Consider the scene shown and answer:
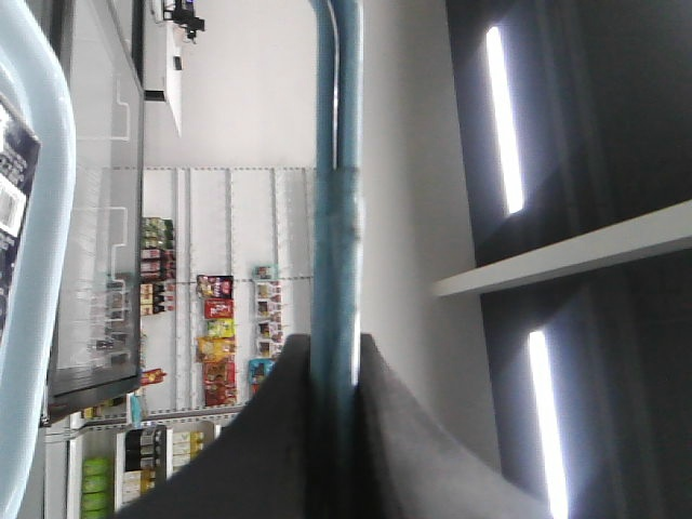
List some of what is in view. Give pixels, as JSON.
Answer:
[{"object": "cookies", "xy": [12, 173]}]

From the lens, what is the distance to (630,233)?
2438mm

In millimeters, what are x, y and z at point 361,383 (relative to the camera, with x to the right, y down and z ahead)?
(5, 27, 99)

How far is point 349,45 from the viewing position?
108 millimetres

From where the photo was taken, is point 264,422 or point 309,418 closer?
point 264,422

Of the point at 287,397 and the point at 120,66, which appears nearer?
the point at 287,397

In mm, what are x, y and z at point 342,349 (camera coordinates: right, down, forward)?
(2, 22, 105)

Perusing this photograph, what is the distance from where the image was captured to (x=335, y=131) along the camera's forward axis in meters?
0.108

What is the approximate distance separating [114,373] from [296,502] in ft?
4.323

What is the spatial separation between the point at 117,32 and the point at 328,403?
1485 mm

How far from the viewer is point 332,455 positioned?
0.098 metres

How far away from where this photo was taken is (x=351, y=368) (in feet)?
0.345

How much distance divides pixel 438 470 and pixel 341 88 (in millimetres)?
72

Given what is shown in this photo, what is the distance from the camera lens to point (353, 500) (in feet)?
0.320

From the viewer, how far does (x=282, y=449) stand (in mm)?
74

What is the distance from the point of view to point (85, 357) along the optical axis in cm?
103.0

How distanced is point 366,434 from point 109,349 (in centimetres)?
126.7

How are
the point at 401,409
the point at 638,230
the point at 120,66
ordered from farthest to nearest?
the point at 638,230 → the point at 120,66 → the point at 401,409
